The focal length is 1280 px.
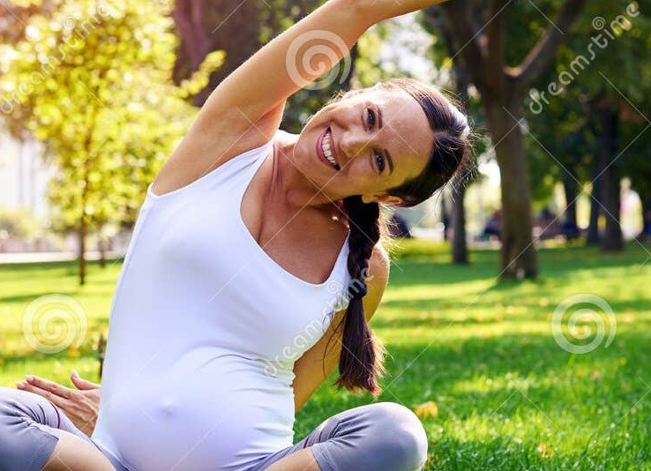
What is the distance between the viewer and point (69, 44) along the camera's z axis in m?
19.6

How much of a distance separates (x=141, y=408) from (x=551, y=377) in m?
5.64

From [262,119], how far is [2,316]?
14.2m

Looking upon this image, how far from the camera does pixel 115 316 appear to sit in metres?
3.23

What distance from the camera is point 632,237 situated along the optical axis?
5721 centimetres

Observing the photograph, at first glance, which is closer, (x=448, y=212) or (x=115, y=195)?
(x=115, y=195)

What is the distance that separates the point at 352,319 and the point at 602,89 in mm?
29236

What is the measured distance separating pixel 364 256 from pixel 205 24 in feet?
93.4

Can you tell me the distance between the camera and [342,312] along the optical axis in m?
3.39

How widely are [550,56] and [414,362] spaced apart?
36.8 feet

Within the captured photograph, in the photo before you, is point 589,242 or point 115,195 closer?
point 115,195

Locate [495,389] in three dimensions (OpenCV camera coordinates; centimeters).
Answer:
(102, 93, 793)

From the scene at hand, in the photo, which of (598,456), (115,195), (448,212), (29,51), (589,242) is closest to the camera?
(598,456)

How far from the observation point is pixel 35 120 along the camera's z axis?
31.2 m

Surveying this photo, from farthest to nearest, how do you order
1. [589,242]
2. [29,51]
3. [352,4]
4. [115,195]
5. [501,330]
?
[589,242], [115,195], [29,51], [501,330], [352,4]

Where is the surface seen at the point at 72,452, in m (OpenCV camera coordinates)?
(-0.60, 0.52, 3.01)

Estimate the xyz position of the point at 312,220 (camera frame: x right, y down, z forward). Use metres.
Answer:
(-0.03, -0.04, 3.26)

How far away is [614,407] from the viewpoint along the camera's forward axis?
703cm

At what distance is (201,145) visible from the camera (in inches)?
128

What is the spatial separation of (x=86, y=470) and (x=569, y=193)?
147 ft

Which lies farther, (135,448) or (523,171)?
(523,171)

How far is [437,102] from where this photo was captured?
321cm

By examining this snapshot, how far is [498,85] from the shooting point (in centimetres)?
1978
